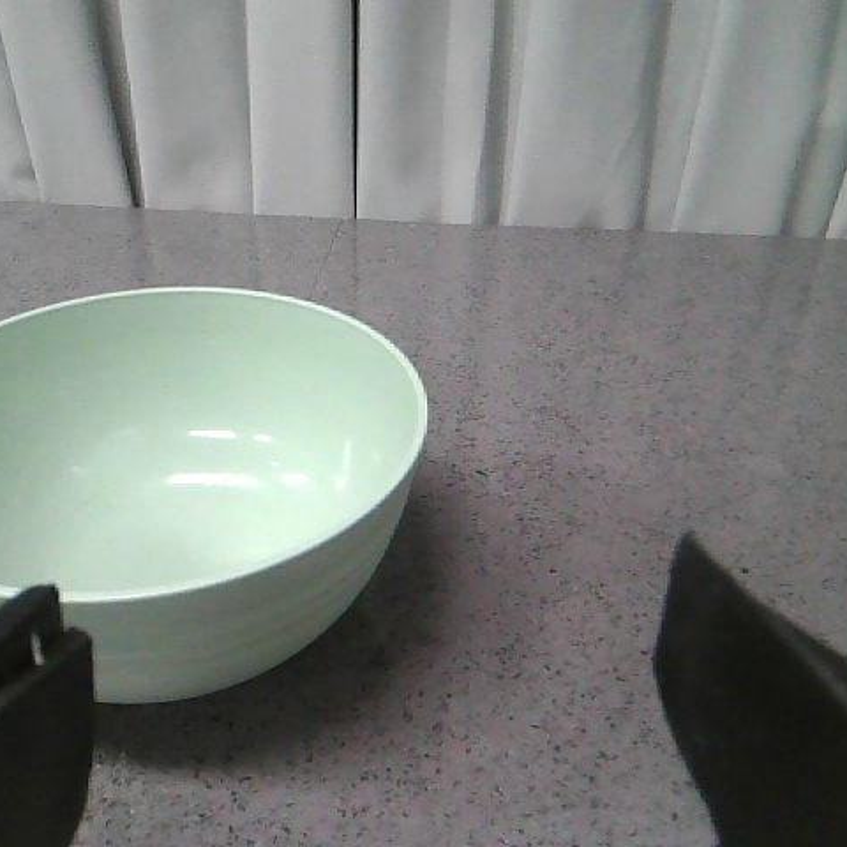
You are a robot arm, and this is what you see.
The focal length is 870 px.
Q1. Would the horizontal pixel coordinate of the centre be smaller than that of the bowl @ x=189, y=457?
A1. no

Q2. Which half of the photo should I crop off to keep the part of the bowl @ x=189, y=457, left or right?
A2. right

